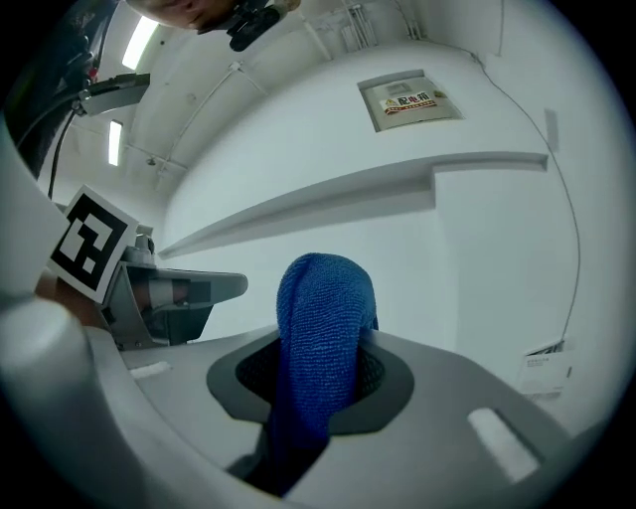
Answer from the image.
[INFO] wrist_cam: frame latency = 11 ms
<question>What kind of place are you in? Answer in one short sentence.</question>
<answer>I am in an indoor room with white walls and bright ceiling lights.</answer>
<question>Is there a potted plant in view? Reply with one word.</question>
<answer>No</answer>
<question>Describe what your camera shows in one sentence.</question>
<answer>A blue cloth is held upright by the gripper in a white room, with a square black-and-white marker on the left and a sign on the wall above.</answer>
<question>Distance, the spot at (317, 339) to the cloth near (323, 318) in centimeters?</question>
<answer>1.1cm</answer>
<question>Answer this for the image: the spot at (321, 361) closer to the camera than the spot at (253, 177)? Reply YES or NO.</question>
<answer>YES</answer>
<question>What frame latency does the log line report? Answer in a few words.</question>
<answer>11 ms</answer>
